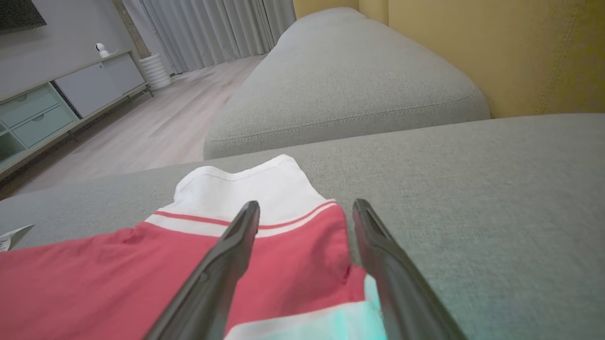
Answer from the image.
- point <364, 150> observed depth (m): 0.24
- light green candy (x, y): Not in view
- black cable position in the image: No black cable visible
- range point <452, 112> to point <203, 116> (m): 1.62
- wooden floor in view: Yes
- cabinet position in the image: <71, 94>
